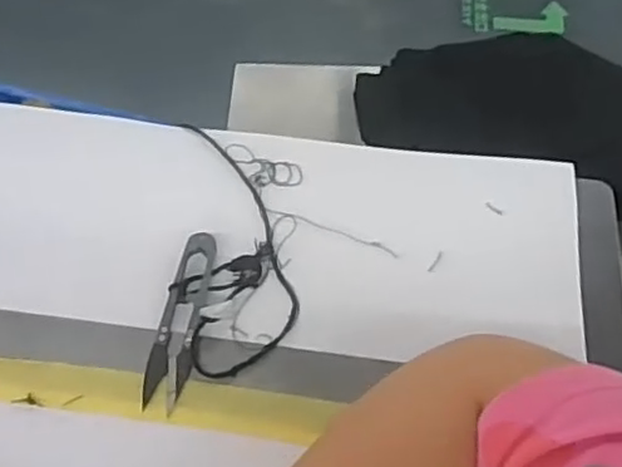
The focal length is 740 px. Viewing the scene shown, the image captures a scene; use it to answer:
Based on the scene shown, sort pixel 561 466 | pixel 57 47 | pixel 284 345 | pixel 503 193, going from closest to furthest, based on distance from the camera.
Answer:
1. pixel 561 466
2. pixel 284 345
3. pixel 503 193
4. pixel 57 47

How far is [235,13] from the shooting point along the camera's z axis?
1.69 meters

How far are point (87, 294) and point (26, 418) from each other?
7.4 centimetres

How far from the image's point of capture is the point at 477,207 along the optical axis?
0.45 metres

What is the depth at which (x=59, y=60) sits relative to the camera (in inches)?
63.44

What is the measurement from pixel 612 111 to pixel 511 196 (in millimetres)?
427

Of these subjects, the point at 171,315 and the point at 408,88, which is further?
the point at 408,88

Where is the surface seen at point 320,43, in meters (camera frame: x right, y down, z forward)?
(0.021, -0.436, 1.709)

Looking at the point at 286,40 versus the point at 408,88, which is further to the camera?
the point at 286,40

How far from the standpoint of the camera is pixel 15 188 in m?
0.46

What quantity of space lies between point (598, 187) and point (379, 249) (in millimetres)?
143

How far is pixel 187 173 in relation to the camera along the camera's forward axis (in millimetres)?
454

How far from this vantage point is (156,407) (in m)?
0.38

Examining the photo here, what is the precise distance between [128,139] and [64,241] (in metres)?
0.07

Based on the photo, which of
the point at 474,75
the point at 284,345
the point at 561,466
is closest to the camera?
the point at 561,466

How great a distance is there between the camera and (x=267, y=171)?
18.20 inches

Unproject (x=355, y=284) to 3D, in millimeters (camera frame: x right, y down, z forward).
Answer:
(25, 29, 423)

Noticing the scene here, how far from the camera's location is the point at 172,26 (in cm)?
167.8

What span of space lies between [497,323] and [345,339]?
86 mm

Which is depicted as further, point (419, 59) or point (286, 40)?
point (286, 40)

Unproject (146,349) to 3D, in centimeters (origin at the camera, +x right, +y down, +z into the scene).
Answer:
(-8.8, 6.2, 39.4)

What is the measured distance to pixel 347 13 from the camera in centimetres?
170.2

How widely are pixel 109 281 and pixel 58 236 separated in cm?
5.2
